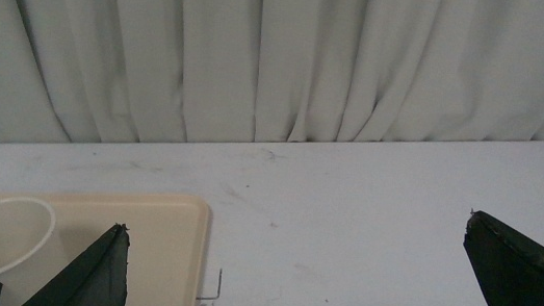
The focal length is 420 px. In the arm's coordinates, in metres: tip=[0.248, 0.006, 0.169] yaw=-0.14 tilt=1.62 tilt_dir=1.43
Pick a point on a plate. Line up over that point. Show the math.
Plate: pixel (163, 276)
Where the gripper would land: below the image
Error right in the image ≈ -0.096 m
Error up in the image ≈ 0.223 m
Image right, in the arm's axes = (cos(yaw), sin(yaw)) = (cos(-0.14), sin(-0.14)) = (0.990, -0.140)
Image up, in the arm's axes = (-sin(yaw), cos(yaw)) = (0.140, 0.990)
Move = error right × image right + error up × image up = -0.096 × (0.990, -0.140) + 0.223 × (0.140, 0.990) = (-0.064, 0.234) m
Target = tip + move = (0.248, 0.006) + (-0.064, 0.234) = (0.184, 0.240) m
Distance to move = √((-0.064)² + 0.234²) = 0.243 m
Lined up to begin with (within 0.02 m)? 0.243 ≥ 0.02, so no
